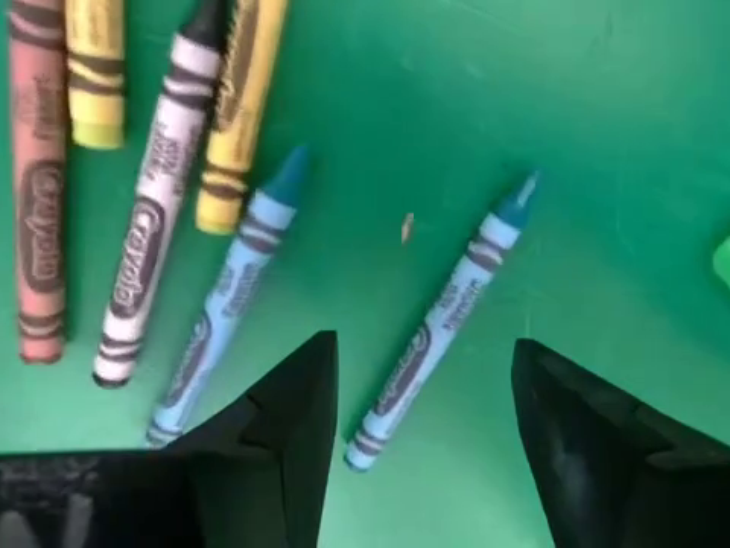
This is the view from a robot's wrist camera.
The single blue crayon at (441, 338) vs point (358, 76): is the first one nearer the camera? No
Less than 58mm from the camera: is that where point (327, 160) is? No
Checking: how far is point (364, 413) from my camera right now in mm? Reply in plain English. Point (364, 413) sits 128mm from the camera.
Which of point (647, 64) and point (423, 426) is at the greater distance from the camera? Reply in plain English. Ranking point (647, 64) and point (423, 426) by depth, the farther comes out as point (423, 426).
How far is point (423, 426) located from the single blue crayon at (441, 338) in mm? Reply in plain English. The segment joining point (423, 426) and the single blue crayon at (441, 338) has a length of 27mm.
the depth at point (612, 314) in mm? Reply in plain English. From where the picture was taken, point (612, 314) is about 118mm away.
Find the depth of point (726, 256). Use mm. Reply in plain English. The distance between the camera and point (726, 256) comes out to 111mm.
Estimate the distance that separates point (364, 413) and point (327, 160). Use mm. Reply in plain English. The segment joining point (364, 413) and point (327, 160) has a length of 65mm.
